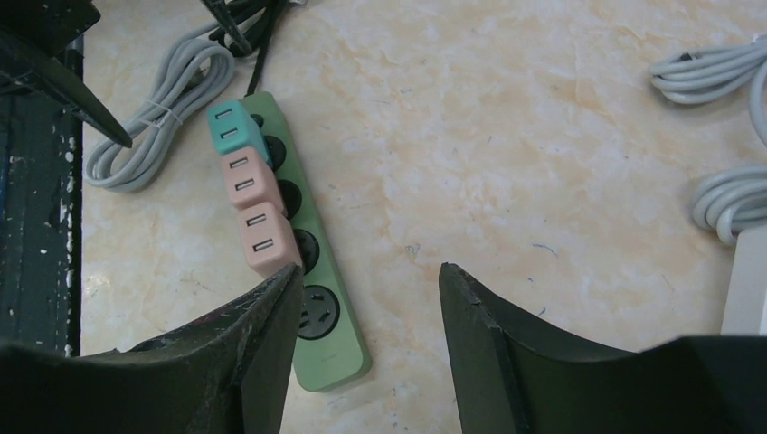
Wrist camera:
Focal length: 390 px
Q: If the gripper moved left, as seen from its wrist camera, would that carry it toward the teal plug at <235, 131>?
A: yes
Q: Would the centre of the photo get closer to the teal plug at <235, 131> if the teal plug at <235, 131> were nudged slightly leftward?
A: no
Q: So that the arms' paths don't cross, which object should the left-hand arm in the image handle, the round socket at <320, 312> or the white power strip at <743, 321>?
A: the round socket
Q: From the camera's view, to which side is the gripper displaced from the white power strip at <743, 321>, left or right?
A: left
